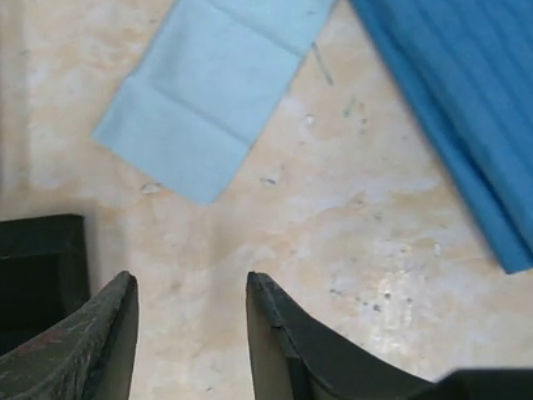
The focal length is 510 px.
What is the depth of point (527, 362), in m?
0.23
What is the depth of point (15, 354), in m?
0.09
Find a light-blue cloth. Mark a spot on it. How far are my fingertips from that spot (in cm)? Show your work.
Where the fingertips would meet: pixel (194, 281), depth: about 14.9 cm
Light-blue cloth: pixel (186, 116), depth: about 25.1 cm
Ahead = object depth - fingertip depth = 25.1 - 14.9 = 10.2 cm
Right of the fingertips: about -0.7 cm
Down from the fingertips: about -6.7 cm
Straight-line distance = sqrt(ahead^2 + right^2 + down^2) = sqrt(10.2^2 + (-0.7)^2 + (-6.7)^2) = 12.2 cm
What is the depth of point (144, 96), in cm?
25.2
